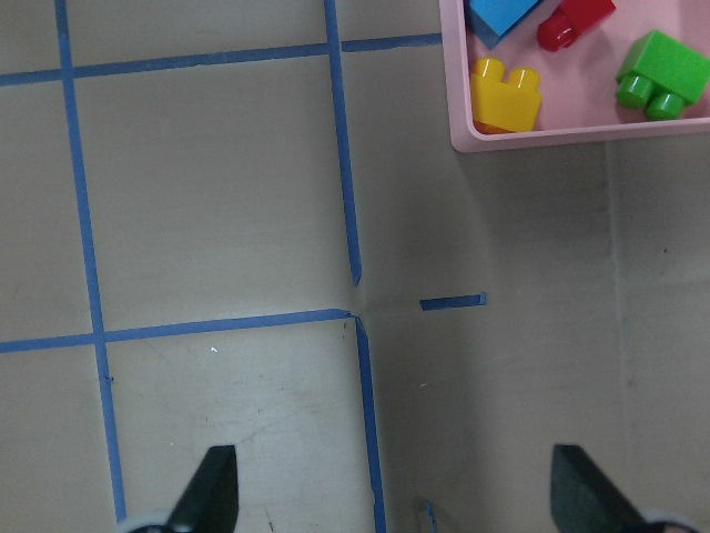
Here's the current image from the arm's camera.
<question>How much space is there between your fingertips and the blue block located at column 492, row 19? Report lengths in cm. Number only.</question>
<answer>38.7</answer>
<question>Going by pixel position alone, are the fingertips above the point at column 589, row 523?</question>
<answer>yes</answer>
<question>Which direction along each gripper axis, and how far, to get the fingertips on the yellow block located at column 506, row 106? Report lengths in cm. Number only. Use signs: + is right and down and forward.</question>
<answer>11.0, -16.2, 29.2</answer>
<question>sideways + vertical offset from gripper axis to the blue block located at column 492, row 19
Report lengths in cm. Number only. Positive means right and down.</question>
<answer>9.6, -23.2</answer>
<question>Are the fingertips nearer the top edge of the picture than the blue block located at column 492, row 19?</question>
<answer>no</answer>
